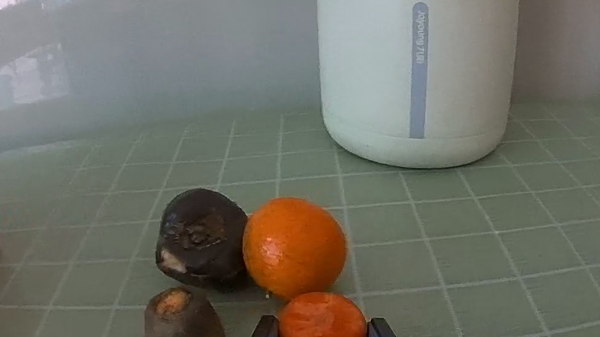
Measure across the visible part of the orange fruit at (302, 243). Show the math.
Actual size ≈ 4.1 cm
Opposite edges: (244, 260), (342, 232)
Size in the image = √((342 - 244)² + (260 - 232)²) = 102 px
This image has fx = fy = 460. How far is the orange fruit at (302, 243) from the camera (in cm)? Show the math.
Depth = focal length · actual size / size in the image = 460 · 4.1 / 102 = 18.5 cm
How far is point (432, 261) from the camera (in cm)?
21.4
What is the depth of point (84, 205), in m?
0.273
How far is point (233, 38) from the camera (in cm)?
36.3
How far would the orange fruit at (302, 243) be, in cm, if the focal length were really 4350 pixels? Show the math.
Depth = focal length · actual size / size in the image = 4350 · 4.1 / 102 = 174.9 cm
